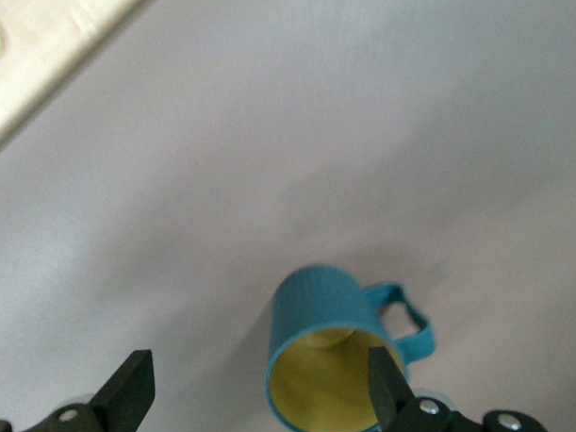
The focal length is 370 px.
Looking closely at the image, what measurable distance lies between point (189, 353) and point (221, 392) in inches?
1.76

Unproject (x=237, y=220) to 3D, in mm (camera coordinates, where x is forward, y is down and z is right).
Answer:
(271, 3, -38)

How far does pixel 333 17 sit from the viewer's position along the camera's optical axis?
247 mm

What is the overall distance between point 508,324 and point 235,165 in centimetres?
25.8

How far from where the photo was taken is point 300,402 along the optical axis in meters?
0.228

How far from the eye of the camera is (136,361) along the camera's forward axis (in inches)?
5.32

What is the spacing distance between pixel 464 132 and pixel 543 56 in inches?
2.88

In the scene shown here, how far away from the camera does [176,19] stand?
0.241 metres

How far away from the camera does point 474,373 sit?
31.0cm

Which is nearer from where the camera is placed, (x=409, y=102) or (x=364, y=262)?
(x=409, y=102)

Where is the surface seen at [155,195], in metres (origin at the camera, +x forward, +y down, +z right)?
(0.263, -0.015, -0.096)

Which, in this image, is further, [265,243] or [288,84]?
[265,243]

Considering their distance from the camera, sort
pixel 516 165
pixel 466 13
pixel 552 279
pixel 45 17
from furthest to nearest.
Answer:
pixel 552 279
pixel 516 165
pixel 466 13
pixel 45 17

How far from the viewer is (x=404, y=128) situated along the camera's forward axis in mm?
265

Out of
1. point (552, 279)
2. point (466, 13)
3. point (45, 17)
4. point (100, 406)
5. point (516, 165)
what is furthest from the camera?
point (552, 279)

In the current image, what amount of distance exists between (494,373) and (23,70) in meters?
0.423

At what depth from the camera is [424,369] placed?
30.6 centimetres

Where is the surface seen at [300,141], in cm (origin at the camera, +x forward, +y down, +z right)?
(26.5, -5.4, 0.9)

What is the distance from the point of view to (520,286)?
295mm

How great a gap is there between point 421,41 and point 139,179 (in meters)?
0.220

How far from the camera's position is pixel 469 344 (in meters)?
0.304

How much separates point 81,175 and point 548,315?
382 millimetres

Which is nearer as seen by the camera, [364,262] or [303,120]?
[303,120]
